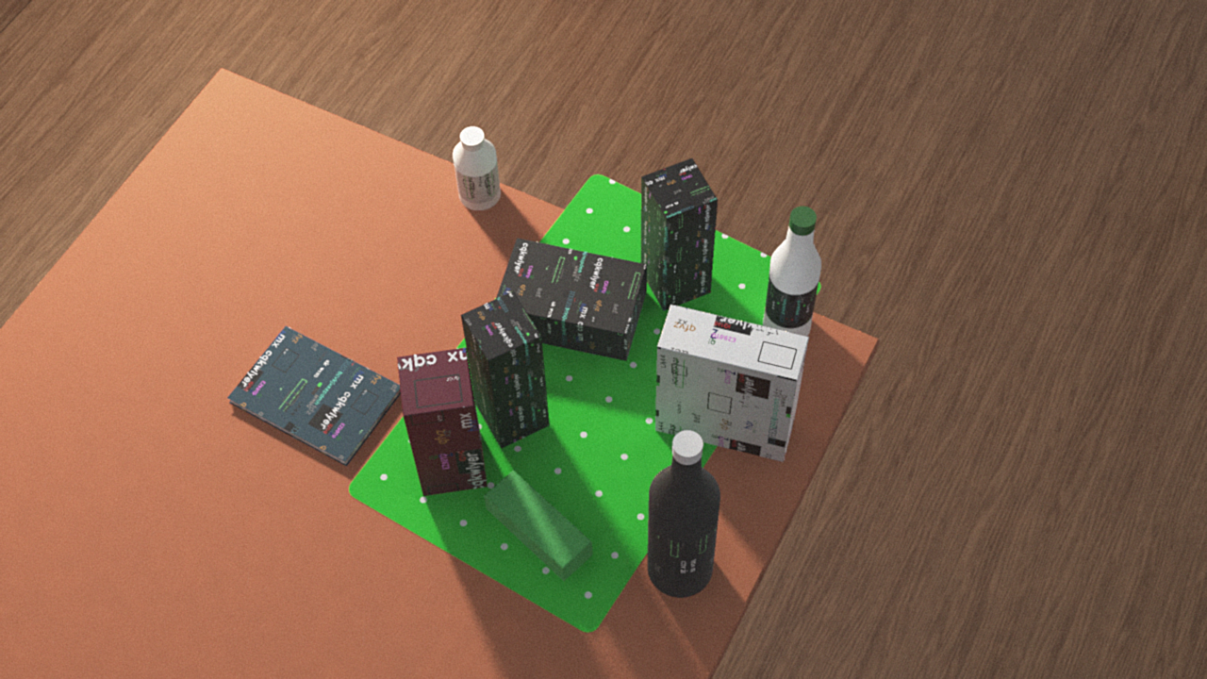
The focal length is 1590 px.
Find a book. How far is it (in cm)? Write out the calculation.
Location: (315, 395)
Opposite edges: (292, 436), (337, 353)
Apparent size = sqrt((337 - 292)**2 + (436 - 353)**2) = 94 px
Physical size ~ 12.1 cm
Depth = focal length * physical size / apparent size = 1590 * 12.1 / 94 = 204.7 cm
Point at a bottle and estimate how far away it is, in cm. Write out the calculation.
Location: (683, 521)
Opposite edges: (648, 512), (717, 515)
Apparent size = sqrt((717 - 648)**2 + (515 - 512)**2) = 69 px
Physical size ~ 7.3 cm
Depth = focal length * physical size / apparent size = 1590 * 7.3 / 69 = 168.2 cm
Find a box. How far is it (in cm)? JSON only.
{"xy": [506, 369], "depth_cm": 177.5}
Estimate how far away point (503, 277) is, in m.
1.972
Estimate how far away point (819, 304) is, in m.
3.085
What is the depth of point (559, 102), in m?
3.366
